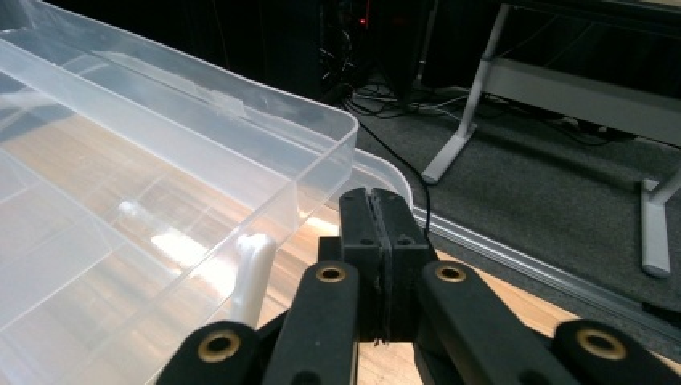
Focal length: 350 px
farther target (point (652, 312), point (543, 225)): Point (543, 225)
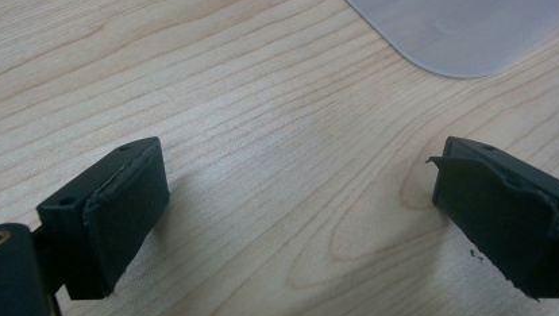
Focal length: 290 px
farther target (point (262, 91), point (280, 281)): Point (262, 91)
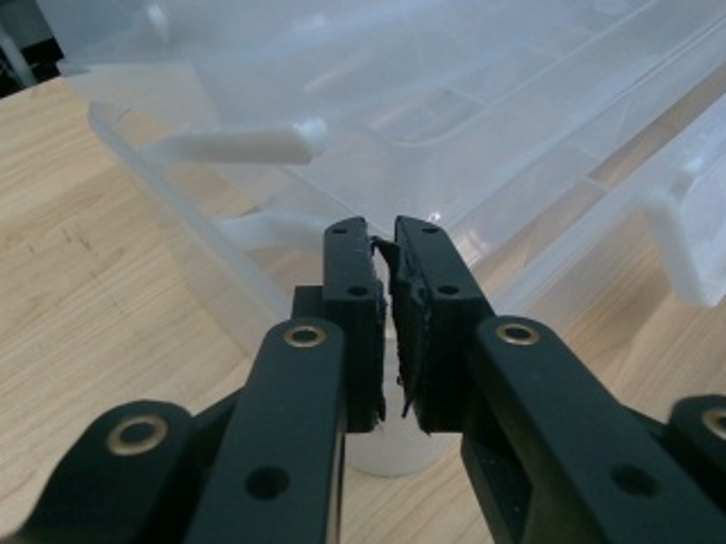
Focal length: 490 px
farther target (point (157, 370), point (479, 413)): Point (157, 370)
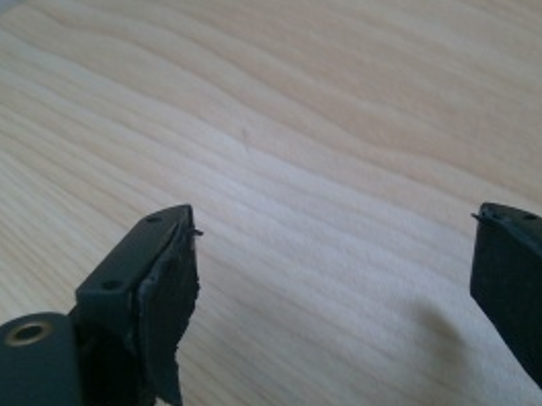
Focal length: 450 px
farther target (point (247, 48), point (456, 138)): Point (247, 48)
